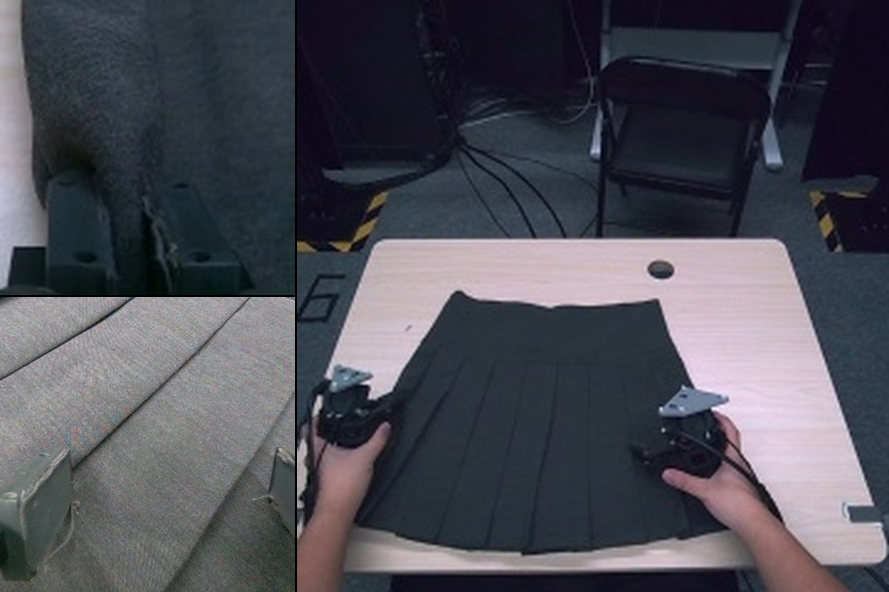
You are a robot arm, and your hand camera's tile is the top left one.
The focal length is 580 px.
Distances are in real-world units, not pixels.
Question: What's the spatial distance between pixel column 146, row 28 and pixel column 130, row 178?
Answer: ~5.2 centimetres

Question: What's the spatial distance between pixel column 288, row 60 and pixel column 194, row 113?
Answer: ~3.5 centimetres

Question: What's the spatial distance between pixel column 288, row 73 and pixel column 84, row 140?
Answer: ~7.0 centimetres

